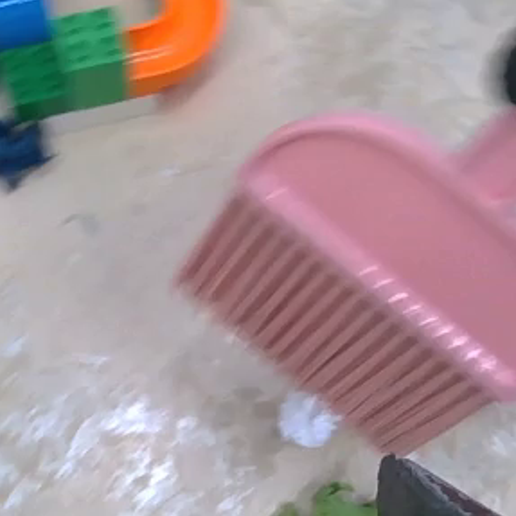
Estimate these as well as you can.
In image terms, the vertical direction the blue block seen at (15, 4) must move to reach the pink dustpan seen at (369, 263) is down.
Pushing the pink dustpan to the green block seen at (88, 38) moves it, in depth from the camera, farther
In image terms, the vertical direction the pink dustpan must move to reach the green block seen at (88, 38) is up.
